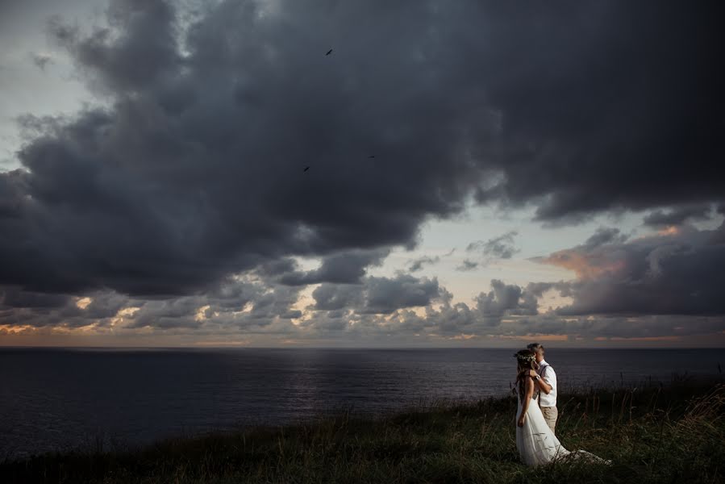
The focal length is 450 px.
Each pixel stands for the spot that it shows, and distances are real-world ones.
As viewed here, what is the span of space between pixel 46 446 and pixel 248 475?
114ft

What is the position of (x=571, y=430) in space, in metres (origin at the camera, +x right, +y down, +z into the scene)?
(5.82, 5.25, 12.66)

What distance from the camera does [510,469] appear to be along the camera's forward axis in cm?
903

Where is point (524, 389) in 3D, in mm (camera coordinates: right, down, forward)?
(3669, 3331, 10281)

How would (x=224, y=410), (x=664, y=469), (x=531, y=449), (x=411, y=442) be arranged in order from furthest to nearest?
(x=224, y=410) > (x=411, y=442) > (x=531, y=449) > (x=664, y=469)

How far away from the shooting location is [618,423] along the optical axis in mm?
12906

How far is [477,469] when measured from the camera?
8555mm

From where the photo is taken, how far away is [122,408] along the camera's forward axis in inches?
2239

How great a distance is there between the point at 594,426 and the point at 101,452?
21330 mm

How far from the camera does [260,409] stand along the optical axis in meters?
51.6

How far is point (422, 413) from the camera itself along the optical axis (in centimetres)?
2477

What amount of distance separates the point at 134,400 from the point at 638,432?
227ft

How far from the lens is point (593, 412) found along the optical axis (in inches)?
687

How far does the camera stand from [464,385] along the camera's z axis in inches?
2997

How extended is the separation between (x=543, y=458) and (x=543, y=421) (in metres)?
0.75

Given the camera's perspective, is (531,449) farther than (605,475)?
Yes

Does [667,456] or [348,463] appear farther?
[348,463]

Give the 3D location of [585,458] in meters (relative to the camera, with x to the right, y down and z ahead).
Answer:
(4.23, 4.12, 8.64)

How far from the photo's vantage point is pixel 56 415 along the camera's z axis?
52312 millimetres

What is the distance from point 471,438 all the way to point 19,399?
7893 cm

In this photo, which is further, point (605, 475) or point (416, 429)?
point (416, 429)

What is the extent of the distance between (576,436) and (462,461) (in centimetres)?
478

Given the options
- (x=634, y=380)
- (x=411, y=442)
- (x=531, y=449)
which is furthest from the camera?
(x=634, y=380)
